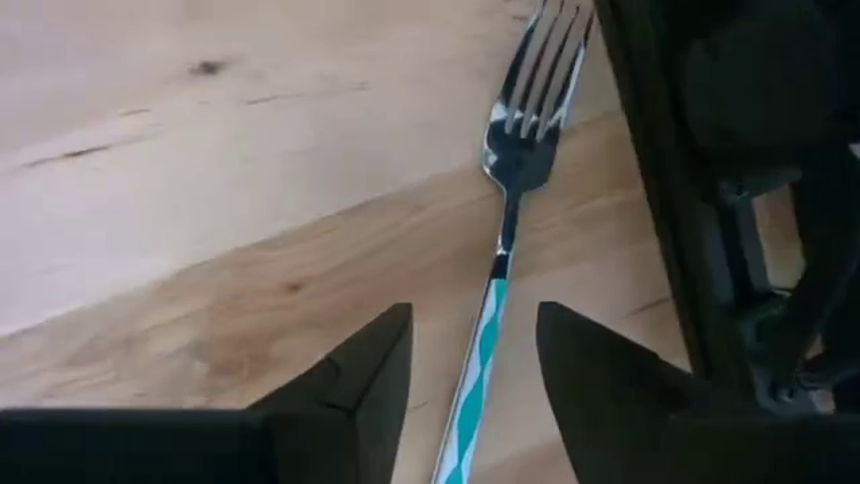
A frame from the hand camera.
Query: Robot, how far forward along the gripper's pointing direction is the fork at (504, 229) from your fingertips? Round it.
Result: about 0.03 m
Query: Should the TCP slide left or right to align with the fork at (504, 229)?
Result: right
